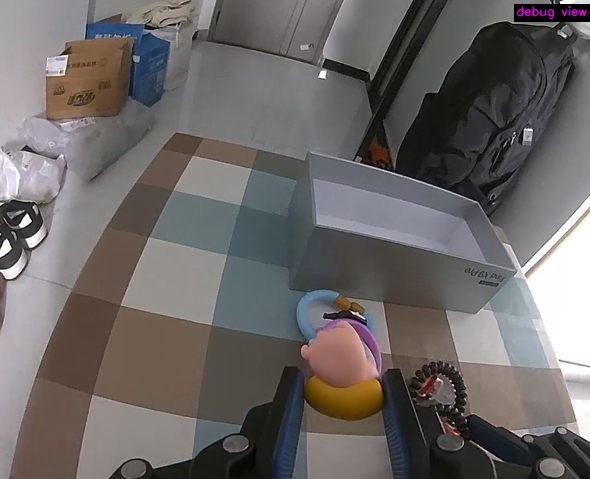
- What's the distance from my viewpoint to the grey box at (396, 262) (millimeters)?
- 229 mm.
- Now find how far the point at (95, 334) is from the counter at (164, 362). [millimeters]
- 49 mm.
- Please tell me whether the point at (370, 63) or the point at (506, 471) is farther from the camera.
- The point at (370, 63).
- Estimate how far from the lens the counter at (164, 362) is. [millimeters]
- 181 mm.
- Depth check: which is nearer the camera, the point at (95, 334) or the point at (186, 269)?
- The point at (95, 334).
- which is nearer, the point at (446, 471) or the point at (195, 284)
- The point at (446, 471).
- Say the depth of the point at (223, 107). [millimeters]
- 1386 mm.
